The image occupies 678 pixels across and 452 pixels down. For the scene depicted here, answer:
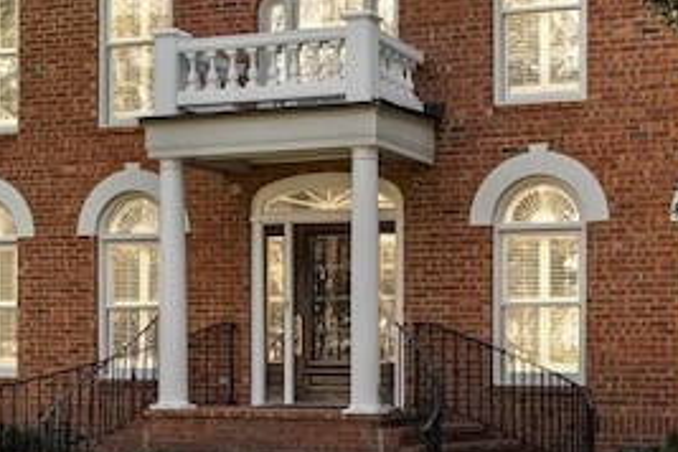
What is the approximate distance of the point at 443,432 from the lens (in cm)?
1777

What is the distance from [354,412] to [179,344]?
233 cm

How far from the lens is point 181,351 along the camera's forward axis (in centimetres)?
1827

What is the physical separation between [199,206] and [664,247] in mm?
5560

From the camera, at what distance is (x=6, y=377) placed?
21.1 metres

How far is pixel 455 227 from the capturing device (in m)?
18.5

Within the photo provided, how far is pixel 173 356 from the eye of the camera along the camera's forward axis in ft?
59.7

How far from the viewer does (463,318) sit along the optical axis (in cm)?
1852

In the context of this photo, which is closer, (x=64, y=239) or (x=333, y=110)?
(x=333, y=110)

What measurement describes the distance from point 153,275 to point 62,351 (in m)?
1.51

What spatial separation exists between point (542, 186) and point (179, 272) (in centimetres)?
404

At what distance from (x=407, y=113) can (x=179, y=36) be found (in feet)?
8.57

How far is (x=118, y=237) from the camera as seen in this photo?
20.4 m

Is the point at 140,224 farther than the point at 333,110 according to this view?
Yes

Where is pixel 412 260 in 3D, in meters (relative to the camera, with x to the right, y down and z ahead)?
(0.82, 0.38, 18.80)

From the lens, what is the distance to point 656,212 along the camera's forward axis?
17660 millimetres

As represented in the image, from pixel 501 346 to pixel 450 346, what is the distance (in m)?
0.56

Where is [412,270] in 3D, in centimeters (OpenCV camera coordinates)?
(82, 49, 1881)

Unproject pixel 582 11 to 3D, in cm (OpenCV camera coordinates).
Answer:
(263, -231, 1805)

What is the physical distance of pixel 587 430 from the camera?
17.6m
